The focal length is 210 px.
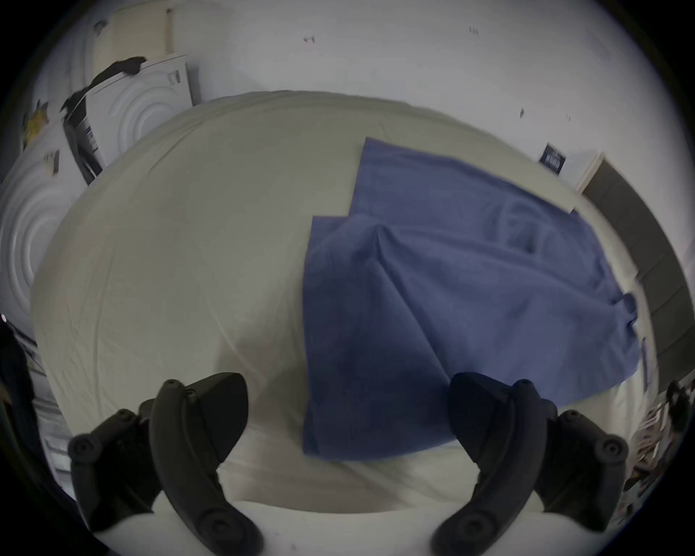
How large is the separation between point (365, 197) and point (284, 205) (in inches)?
2.39

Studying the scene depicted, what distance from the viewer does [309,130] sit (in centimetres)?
21.0

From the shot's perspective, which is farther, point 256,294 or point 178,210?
point 178,210

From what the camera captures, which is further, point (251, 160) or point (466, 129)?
point (466, 129)

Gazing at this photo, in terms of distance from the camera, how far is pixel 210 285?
0.358 feet

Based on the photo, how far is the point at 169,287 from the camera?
0.108 metres

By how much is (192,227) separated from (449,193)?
0.217m

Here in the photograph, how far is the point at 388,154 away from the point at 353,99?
25.6 cm

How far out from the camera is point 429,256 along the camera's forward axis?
0.384ft

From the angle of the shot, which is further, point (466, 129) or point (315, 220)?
point (466, 129)

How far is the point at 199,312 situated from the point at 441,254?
0.150 meters

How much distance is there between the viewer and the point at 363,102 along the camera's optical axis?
0.937 ft

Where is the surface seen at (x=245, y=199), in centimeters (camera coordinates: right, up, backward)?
(-8.2, 6.4, -14.5)

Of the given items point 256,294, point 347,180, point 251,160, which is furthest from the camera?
point 251,160

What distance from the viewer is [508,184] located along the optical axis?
0.164m

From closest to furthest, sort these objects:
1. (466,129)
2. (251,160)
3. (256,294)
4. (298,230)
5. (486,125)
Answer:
(256,294) → (298,230) → (251,160) → (466,129) → (486,125)

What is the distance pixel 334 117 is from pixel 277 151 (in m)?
0.120

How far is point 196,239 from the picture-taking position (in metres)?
0.127

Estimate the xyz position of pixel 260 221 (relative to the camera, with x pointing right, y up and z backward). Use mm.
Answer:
(-61, 40, -133)

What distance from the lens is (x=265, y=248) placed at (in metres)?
0.122

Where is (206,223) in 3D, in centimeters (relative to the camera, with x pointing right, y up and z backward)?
(-11.2, 4.4, -13.5)

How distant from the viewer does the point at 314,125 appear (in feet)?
0.723

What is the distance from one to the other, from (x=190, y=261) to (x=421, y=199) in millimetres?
177
